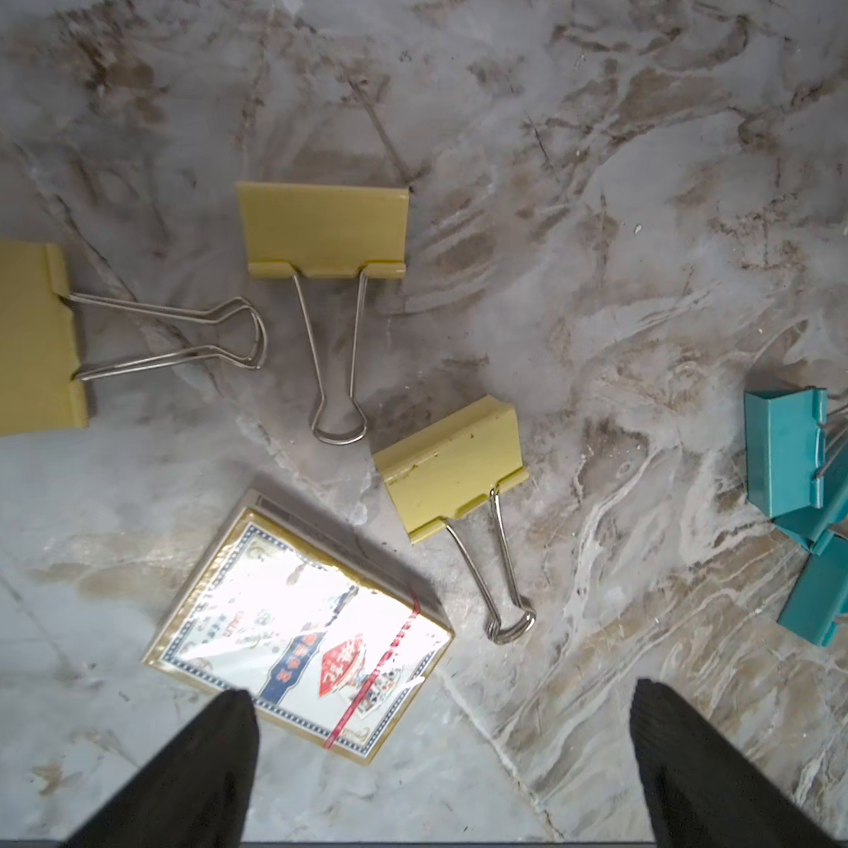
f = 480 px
**Question:** Drawing a vertical divider line midway between the teal clip near column 785, row 416 and the pale yellow binder clip near column 450, row 469, which side of it is the teal clip near column 785, row 416 on, left or right?
**Answer:** right

**Question:** To reach the teal clip near column 785, row 416 from the image centre, should the gripper move away from or towards the image's right edge?
**Answer:** towards

